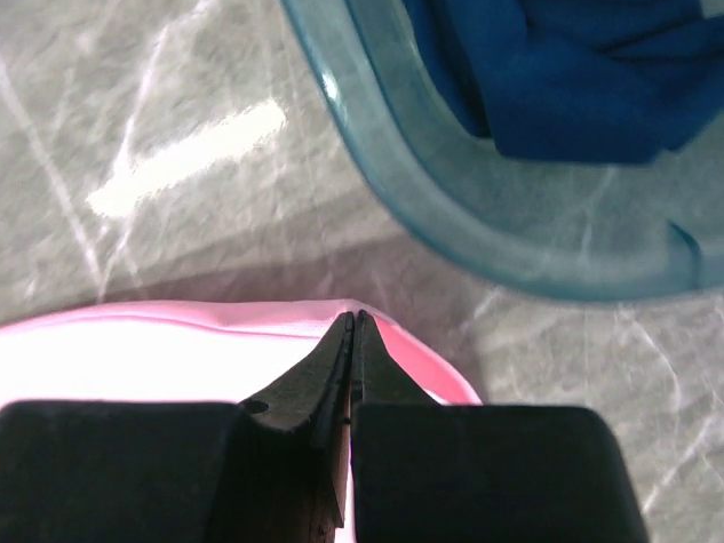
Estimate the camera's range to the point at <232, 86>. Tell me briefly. In camera coordinates, the point at <232, 86> has a depth of 18.7cm.
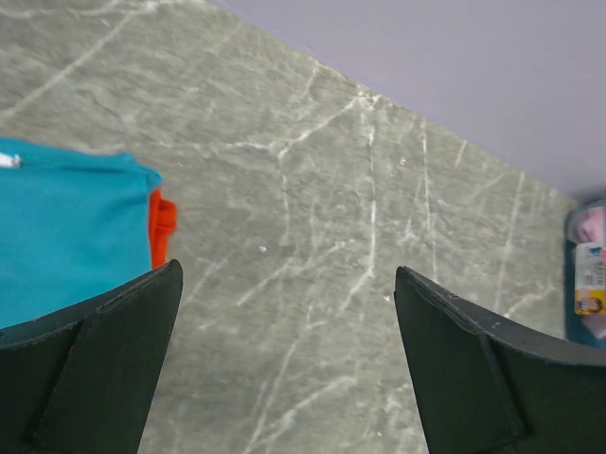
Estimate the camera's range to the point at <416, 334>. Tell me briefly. In camera coordinates, the point at <416, 334> has a depth of 12.2cm.
